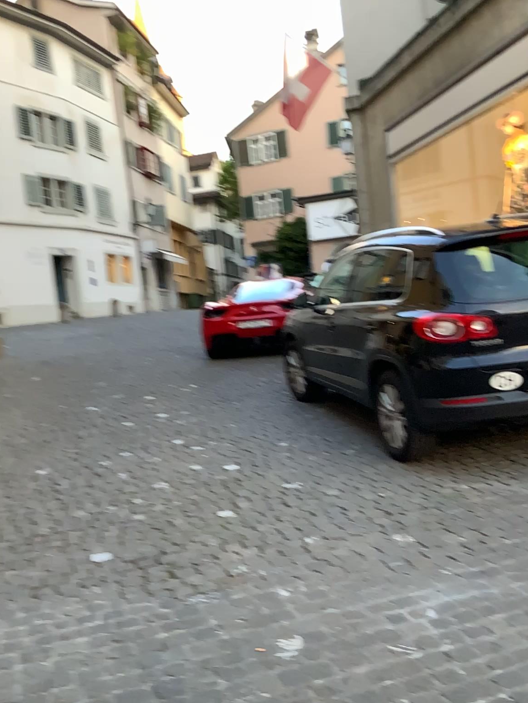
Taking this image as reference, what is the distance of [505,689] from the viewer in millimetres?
2331

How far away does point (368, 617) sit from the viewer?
2876mm

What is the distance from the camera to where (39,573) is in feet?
11.5

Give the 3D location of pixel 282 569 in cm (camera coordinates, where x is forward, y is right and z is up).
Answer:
(342, 9, -103)

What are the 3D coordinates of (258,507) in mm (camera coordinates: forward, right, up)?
(4386, -30, -948)

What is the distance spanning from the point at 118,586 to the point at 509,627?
5.54 ft

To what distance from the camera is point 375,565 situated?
339 cm

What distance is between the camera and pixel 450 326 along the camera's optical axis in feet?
15.5

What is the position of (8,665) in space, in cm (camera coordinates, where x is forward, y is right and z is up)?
(264, -93, -114)

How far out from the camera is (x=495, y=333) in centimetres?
463

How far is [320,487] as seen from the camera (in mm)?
4714

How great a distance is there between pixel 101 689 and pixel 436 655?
1171 millimetres

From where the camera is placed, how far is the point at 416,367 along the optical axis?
4.80 m

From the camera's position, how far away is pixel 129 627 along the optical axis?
2.88m
